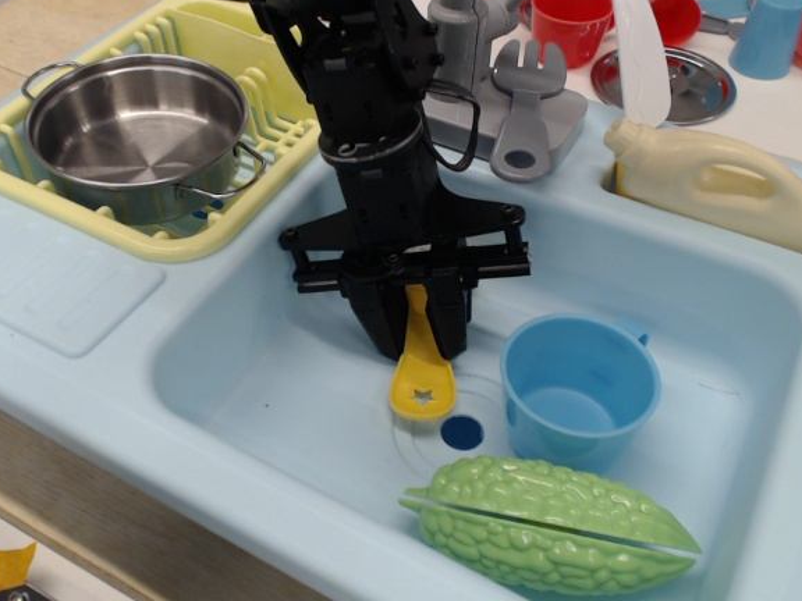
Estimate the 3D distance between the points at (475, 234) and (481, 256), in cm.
1.7
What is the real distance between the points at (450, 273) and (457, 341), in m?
0.04
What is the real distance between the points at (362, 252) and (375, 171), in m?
0.05
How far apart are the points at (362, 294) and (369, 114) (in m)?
0.08
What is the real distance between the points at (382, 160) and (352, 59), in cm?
3.7
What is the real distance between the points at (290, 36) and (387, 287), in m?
0.12
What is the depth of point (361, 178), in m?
0.32
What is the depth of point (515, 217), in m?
0.33
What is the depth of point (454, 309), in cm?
34.7
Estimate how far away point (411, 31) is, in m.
0.29
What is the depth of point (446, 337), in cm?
36.0
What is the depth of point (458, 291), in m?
0.34
